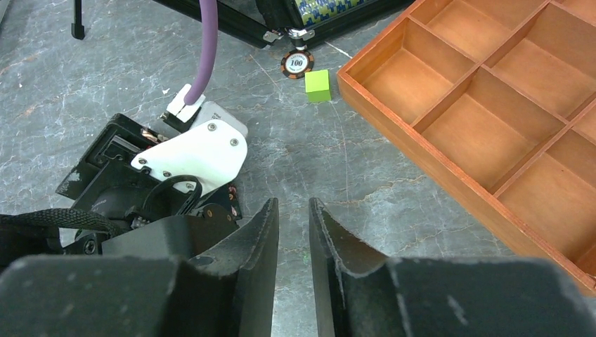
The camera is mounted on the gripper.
Question: What are the components, in inches, of the vector that starts at the fingertips and ends at the poker chip? Use camera axes x forward, y right, z down.
Answer: (8.2, 0.2, -5.8)

